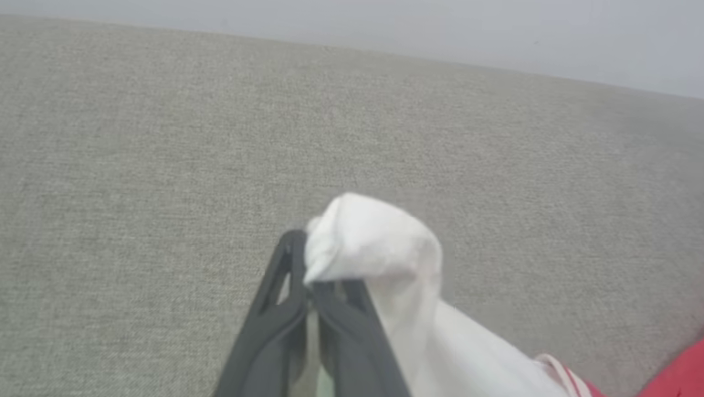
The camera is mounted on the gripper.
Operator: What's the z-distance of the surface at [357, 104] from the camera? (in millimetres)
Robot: 320 millimetres or so.
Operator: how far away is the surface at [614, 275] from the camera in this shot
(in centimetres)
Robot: 24.8 centimetres from the camera.
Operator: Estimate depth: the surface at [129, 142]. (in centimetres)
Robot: Around 24.4 centimetres.
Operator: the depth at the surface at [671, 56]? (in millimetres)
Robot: The camera is 655 millimetres from the surface at [671, 56].
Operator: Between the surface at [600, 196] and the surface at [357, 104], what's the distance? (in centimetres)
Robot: 17.3 centimetres or so.
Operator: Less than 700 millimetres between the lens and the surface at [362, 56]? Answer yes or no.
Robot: yes
